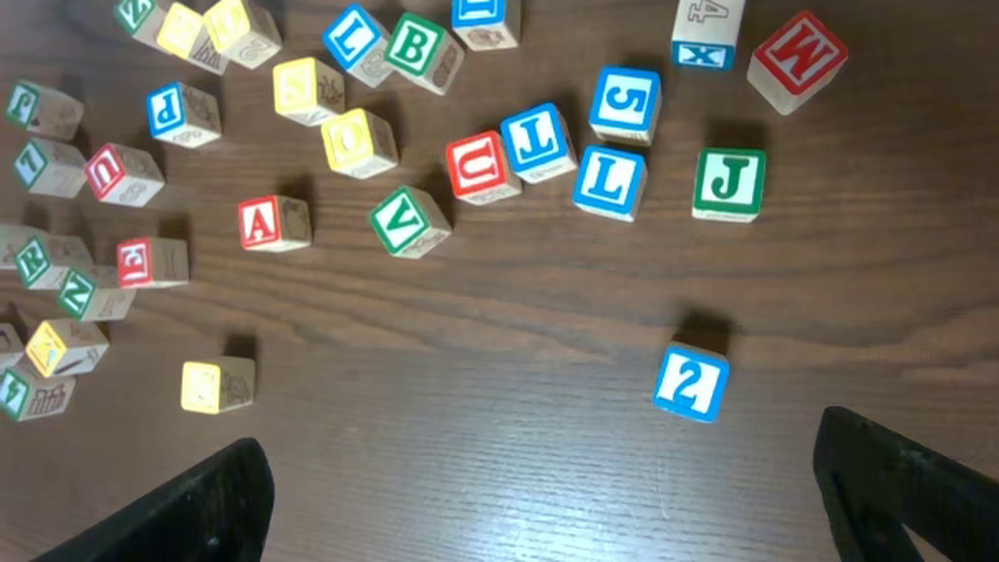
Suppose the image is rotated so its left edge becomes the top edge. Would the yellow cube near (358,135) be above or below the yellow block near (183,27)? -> below
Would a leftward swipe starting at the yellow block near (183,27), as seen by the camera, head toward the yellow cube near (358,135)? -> no
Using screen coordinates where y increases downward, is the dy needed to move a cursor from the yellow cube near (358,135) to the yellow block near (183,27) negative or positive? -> negative
